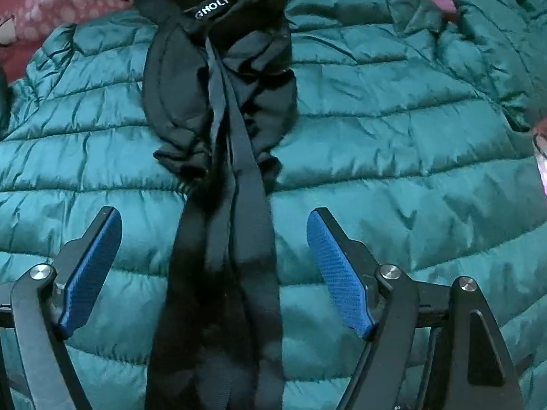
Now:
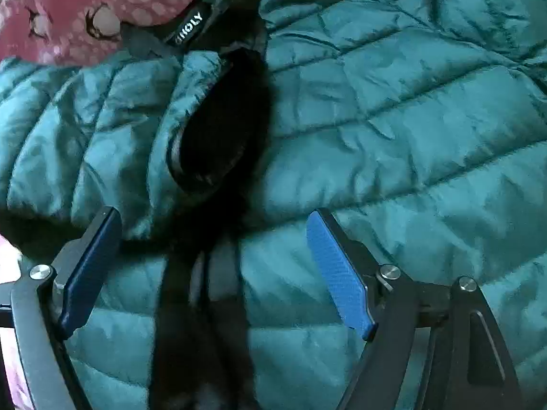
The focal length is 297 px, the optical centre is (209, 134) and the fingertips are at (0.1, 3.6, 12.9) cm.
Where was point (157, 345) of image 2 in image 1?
[162, 313]
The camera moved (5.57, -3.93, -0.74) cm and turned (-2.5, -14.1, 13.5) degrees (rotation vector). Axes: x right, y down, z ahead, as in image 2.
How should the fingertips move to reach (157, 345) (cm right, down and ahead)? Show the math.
In image 1: (162, 313)
Lens distortion: too large to triangulate
Depth ≈ 12.3 cm
Right of the camera ≈ -2.7 cm
Down from the camera ≈ 10.9 cm
Offset = (right, down, depth) - fingertips = (-2.7, 10.9, 12.3) - (0.1, 3.6, 12.9) = (-2.8, 7.3, -0.6) cm
Is that point where the fingertips would close? no
